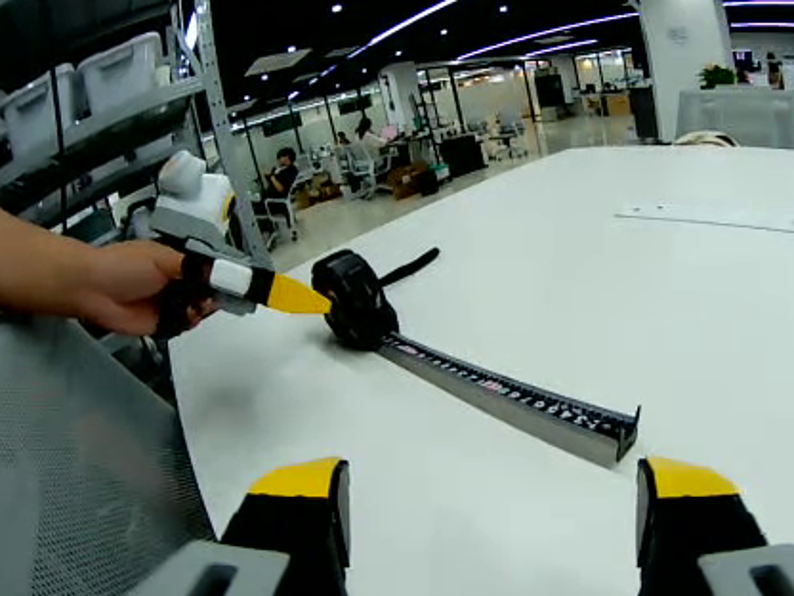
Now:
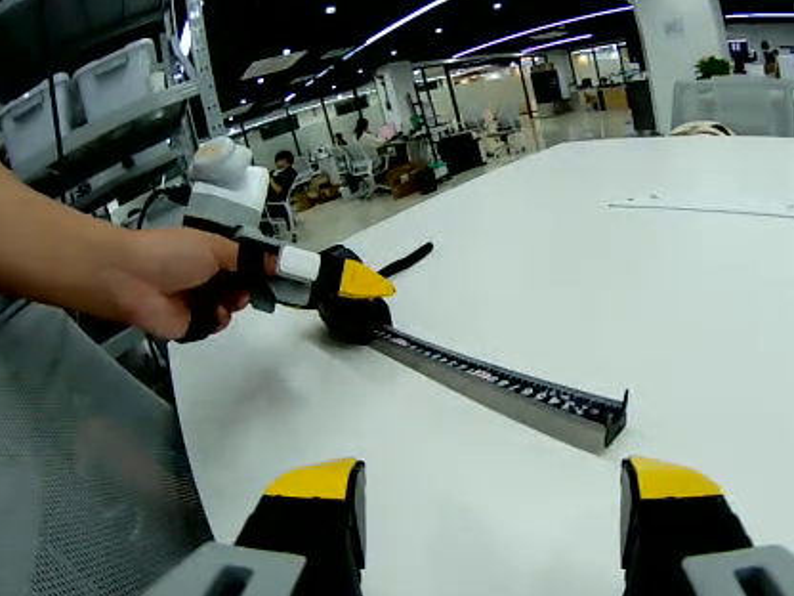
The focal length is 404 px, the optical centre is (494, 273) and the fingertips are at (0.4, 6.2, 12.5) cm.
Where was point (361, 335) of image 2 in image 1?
[368, 341]
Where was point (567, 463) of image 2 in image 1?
[578, 476]
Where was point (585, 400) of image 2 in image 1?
[596, 414]
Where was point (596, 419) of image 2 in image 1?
[608, 433]
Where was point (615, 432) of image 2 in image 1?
[626, 447]
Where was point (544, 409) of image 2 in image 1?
[556, 423]
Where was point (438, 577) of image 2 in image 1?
[443, 587]
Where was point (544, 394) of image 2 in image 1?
[556, 407]
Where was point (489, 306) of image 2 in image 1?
[497, 316]
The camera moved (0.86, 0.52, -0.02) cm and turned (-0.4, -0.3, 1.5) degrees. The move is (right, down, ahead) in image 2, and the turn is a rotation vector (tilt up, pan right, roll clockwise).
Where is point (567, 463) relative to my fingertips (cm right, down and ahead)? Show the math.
Match in image 1: (578, 476)
Lens distortion: too large to triangulate
Depth ≈ 19.1 cm
Right of the camera ≈ 3.8 cm
Down from the camera ≈ 9.8 cm
From the fingertips = (right, down, depth) - fingertips = (3.8, 9.8, 19.1) - (0.4, 6.2, 12.5) = (3.4, 3.6, 6.6) cm
If I closed now, would that point be between the fingertips? no
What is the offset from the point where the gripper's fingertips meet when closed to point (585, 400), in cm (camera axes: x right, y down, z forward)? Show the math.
Match in image 1: (596, 414)
Lens distortion: too large to triangulate
Depth ≈ 21.1 cm
Right of the camera ≈ 5.0 cm
Down from the camera ≈ 7.0 cm
From the fingertips = (right, down, depth) - fingertips = (5.0, 7.0, 21.1) - (0.4, 6.2, 12.5) = (4.6, 0.8, 8.6) cm
If I closed now, would that point be between the fingertips? no
